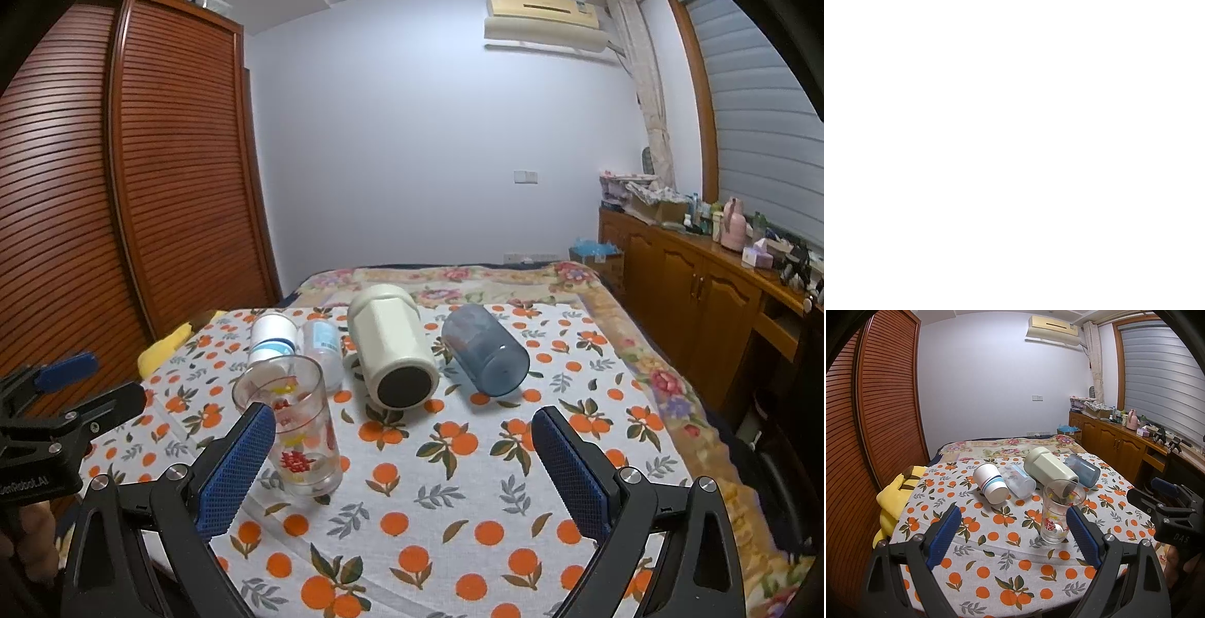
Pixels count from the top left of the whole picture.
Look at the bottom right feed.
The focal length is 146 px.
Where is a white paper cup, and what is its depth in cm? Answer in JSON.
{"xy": [990, 483], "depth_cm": 30.9}
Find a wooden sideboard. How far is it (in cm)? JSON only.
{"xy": [1120, 443], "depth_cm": 127.2}
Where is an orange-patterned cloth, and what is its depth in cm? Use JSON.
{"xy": [1006, 566], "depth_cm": 19.3}
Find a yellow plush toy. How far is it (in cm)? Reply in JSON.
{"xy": [894, 497], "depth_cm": 40.7}
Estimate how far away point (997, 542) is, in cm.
23.5
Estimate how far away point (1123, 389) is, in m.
1.394
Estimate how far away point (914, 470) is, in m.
0.587
